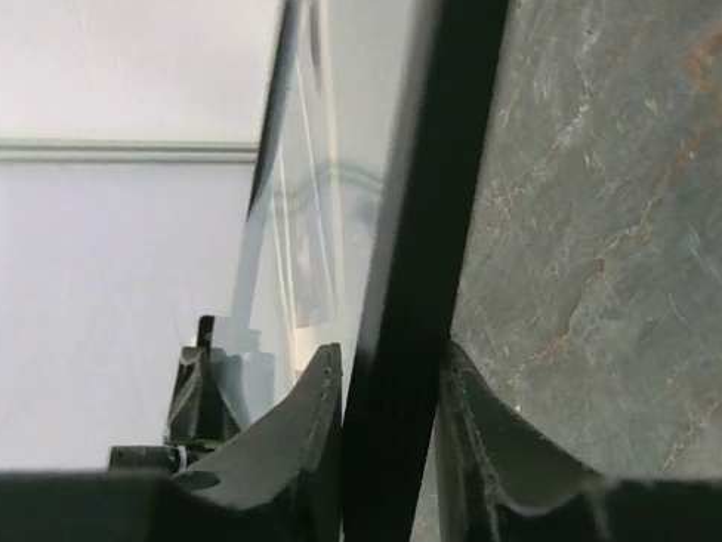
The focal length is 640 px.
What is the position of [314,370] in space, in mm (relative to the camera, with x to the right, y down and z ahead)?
(-8, 19, 119)

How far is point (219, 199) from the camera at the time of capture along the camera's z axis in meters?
1.090

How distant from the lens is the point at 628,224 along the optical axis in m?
0.187

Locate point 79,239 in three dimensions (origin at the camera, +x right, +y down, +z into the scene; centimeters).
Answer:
(-43.6, -4.9, 102.0)

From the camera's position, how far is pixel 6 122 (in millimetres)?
987

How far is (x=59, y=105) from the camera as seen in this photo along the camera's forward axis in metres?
0.963

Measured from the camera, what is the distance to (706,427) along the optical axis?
0.160m

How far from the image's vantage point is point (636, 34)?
180 millimetres

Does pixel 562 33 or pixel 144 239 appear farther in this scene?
pixel 144 239

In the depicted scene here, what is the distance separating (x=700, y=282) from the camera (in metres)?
0.160

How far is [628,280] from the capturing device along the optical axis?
188mm

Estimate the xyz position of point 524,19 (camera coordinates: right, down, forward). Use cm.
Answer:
(6.3, -9.5, 24.1)

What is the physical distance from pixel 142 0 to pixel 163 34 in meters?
0.062

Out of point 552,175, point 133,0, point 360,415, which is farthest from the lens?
point 133,0

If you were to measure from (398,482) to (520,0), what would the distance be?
0.197 meters

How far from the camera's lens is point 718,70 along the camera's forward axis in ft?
0.498

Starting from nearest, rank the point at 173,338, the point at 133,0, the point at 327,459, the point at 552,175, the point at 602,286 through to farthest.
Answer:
the point at 327,459 → the point at 602,286 → the point at 552,175 → the point at 133,0 → the point at 173,338

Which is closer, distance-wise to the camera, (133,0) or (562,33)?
(562,33)

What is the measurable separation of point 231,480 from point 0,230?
1.070m

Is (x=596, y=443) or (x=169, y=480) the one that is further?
(x=596, y=443)

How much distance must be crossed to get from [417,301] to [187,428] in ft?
1.376

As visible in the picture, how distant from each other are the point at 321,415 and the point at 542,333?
0.521 ft

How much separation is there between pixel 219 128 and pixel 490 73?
3.269 ft
